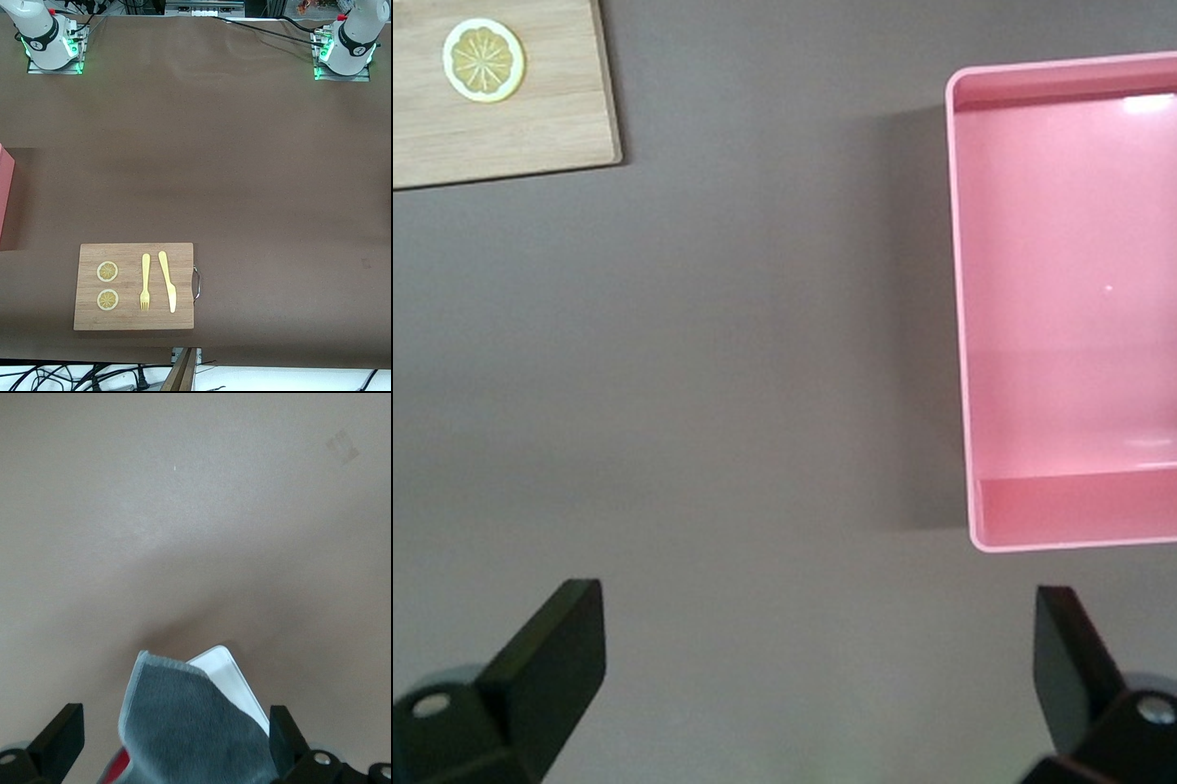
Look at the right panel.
**Question:** How far does the TCP still need to travel forward to reach the level of the bin at (1147, 530)?
**Answer:** approx. 33.0 cm

**Question:** In which lateral direction, left or right, does the bin at (1147, 530) sit relative to the gripper?
**Answer:** right

